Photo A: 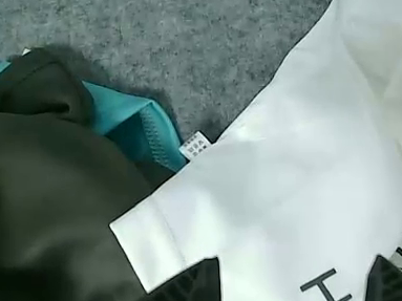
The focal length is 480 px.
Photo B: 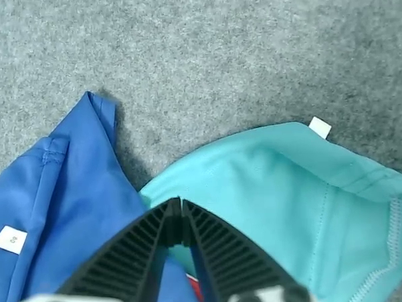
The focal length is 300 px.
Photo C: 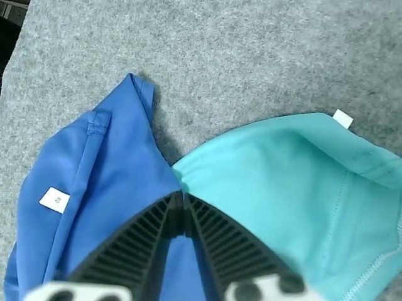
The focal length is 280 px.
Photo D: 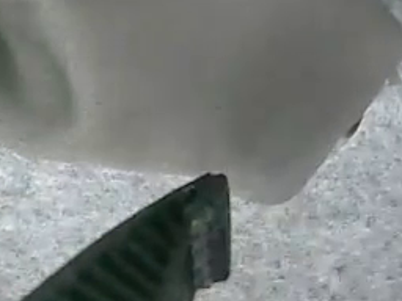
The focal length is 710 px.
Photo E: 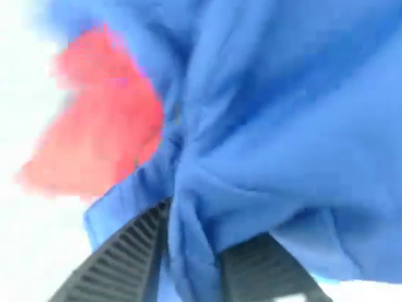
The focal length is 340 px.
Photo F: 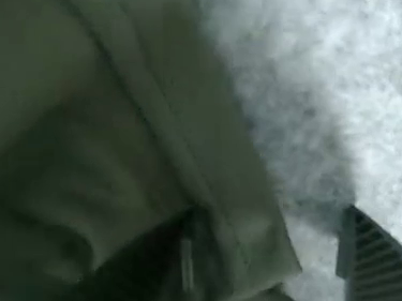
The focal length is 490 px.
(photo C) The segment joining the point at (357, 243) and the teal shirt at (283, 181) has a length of 6.4 cm.
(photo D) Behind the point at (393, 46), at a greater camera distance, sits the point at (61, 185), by 5.8 cm.
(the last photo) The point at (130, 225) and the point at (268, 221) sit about 3.6 cm from each other.
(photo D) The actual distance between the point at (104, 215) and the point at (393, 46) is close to 10.8 cm.
